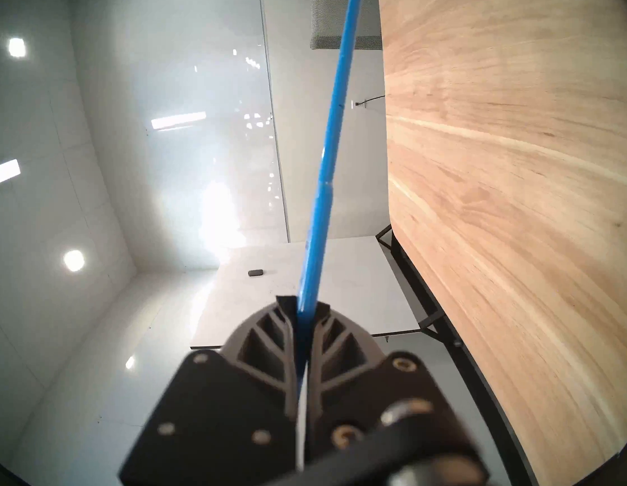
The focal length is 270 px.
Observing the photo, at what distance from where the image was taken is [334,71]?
213.5 cm

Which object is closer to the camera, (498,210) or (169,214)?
(498,210)

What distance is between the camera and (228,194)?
2578 millimetres

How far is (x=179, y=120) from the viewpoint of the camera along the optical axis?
221.8 cm

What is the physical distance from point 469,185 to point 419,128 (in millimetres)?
193

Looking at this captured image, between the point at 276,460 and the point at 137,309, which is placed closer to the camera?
the point at 276,460

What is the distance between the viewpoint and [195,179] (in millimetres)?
2477

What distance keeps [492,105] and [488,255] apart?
18.5 centimetres

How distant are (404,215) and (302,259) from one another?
5.911ft

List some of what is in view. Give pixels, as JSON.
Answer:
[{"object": "handle", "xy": [325, 173]}]

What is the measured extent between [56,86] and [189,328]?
2307 millimetres

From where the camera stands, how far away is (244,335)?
0.09 m

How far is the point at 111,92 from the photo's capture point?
6.659 feet

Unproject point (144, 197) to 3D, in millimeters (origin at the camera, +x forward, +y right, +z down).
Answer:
(2508, -1659, -438)

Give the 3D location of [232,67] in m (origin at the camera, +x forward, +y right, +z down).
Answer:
(2.063, -0.656, -1.441)

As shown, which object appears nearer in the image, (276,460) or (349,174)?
(276,460)

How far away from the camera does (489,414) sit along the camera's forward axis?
1.42 meters

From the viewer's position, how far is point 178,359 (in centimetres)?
189.6
